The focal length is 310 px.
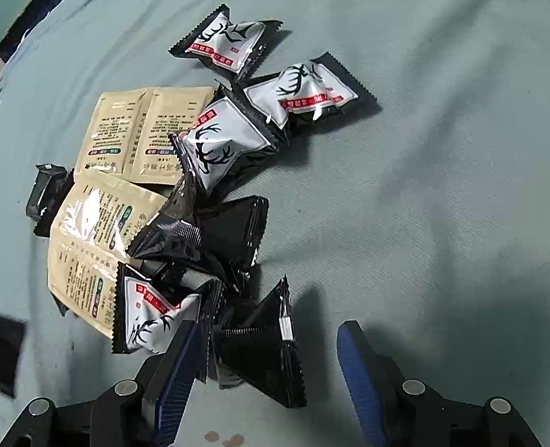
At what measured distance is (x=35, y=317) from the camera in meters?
0.220

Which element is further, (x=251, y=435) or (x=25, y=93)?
(x=25, y=93)

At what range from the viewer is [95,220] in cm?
16.6

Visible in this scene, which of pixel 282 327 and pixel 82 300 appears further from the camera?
pixel 82 300

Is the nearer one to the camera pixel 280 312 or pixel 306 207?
pixel 280 312

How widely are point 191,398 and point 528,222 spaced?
20.3 centimetres

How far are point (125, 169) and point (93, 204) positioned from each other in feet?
0.101

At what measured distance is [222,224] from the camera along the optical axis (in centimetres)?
15.3

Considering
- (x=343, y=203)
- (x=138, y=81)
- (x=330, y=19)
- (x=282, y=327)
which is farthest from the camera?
(x=138, y=81)

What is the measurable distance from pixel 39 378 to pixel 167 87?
0.906 ft

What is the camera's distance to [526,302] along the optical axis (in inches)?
4.22

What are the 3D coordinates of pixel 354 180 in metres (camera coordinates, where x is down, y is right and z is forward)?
(-0.022, 0.039, 0.152)

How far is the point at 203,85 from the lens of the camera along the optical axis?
0.207 metres

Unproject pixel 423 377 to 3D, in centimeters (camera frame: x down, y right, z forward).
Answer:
(6.8, 6.8, 11.8)

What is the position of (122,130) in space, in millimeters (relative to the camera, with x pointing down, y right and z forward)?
(-65, -102, 188)

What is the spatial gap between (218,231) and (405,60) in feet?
0.481

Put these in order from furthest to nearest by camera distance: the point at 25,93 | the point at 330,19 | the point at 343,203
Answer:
the point at 25,93 → the point at 330,19 → the point at 343,203

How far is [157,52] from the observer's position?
24.1 cm

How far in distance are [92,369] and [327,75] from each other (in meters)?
0.251

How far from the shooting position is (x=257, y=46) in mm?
189

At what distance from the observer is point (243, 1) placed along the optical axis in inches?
8.71

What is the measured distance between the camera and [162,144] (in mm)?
187
